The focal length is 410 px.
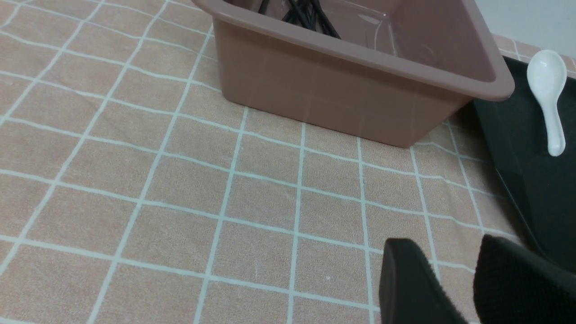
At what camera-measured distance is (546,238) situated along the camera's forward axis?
12.18 inches

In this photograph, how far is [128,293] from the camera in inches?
7.71

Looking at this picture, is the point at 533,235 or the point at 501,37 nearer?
the point at 533,235

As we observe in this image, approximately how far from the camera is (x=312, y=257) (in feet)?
0.795

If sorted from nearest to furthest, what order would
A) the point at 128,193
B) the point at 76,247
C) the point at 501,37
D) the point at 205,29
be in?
1. the point at 76,247
2. the point at 128,193
3. the point at 205,29
4. the point at 501,37

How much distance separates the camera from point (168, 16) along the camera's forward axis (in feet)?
1.155

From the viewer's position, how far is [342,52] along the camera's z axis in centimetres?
23.0

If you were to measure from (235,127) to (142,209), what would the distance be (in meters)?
0.093

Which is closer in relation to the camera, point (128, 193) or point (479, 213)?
point (128, 193)

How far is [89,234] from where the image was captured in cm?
20.8

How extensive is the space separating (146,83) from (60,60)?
2.23 inches

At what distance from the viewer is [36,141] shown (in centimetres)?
23.3

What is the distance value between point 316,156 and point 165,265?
5.25 inches

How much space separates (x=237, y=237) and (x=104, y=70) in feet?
0.511

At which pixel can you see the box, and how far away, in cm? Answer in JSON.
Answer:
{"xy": [337, 98], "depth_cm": 27.8}

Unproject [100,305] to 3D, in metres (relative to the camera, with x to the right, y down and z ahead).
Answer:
(-0.087, 0.064, 0.189)

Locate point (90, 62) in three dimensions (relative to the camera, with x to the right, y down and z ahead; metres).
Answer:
(-0.140, -0.073, 0.286)

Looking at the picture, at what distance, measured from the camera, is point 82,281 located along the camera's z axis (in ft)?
0.632
